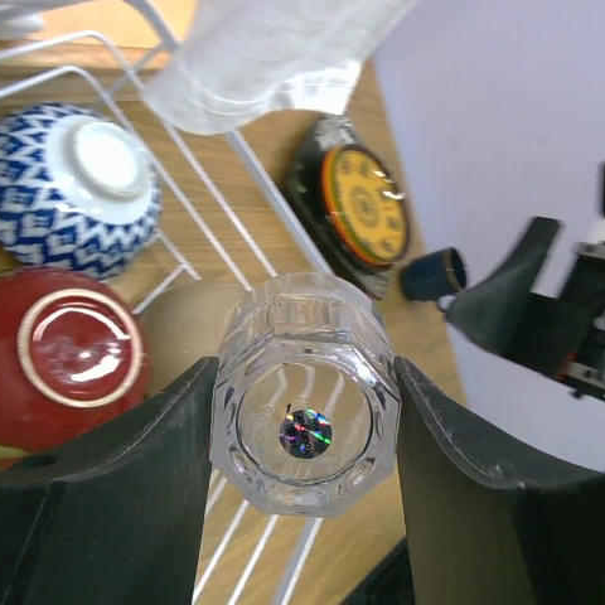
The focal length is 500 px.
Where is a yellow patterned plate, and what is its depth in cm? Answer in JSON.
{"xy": [363, 198], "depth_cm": 59.9}
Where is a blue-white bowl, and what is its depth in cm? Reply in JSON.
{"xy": [63, 188], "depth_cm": 27.0}
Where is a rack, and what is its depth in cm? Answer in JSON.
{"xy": [169, 264], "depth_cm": 39.6}
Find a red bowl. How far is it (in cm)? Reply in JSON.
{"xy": [35, 352], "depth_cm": 21.9}
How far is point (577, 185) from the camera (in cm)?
68.8
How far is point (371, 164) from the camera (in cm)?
62.7
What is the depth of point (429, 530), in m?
0.10
